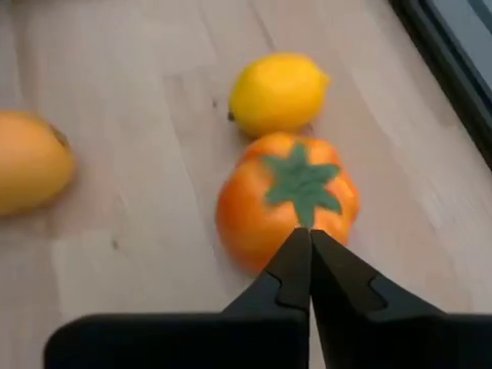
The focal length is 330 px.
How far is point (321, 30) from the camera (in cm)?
27.3
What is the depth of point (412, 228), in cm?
22.2
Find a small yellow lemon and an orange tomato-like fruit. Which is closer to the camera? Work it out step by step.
Small yellow lemon: at (279, 91), depth ≈ 20.0 cm
Orange tomato-like fruit: at (288, 191), depth ≈ 16.4 cm
Depths: 16.4 < 20.0
Closer to the camera: orange tomato-like fruit
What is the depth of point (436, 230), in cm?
22.3
